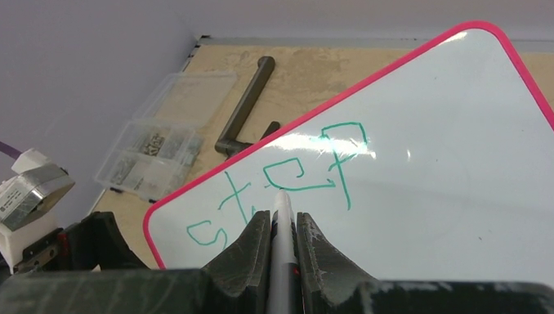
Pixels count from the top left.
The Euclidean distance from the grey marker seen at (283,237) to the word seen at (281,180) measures 7.2 inches.
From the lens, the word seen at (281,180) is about 11.9 inches away.
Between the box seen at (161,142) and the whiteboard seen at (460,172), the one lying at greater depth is the box.
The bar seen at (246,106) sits 23.7 inches from the camera.
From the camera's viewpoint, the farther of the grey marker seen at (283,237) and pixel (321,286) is the grey marker seen at (283,237).
